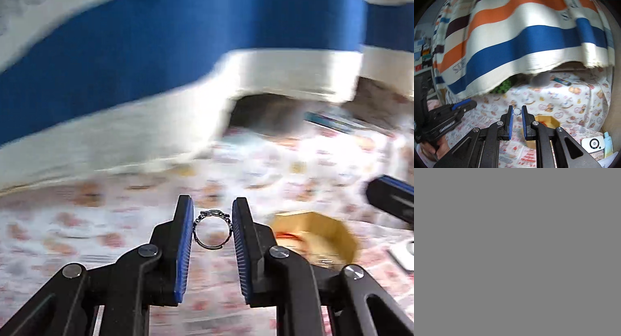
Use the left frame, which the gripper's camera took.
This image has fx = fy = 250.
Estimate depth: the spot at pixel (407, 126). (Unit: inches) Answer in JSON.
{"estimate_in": 13.2}

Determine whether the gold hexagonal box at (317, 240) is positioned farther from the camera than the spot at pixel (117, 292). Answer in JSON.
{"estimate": true}

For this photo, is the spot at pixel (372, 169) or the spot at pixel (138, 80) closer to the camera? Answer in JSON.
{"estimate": "spot at pixel (138, 80)"}

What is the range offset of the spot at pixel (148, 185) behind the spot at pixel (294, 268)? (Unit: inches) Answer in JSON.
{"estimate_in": 7.4}

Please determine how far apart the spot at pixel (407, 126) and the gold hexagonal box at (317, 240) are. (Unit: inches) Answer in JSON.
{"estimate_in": 10.4}

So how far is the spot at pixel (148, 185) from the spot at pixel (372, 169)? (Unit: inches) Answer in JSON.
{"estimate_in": 12.6}

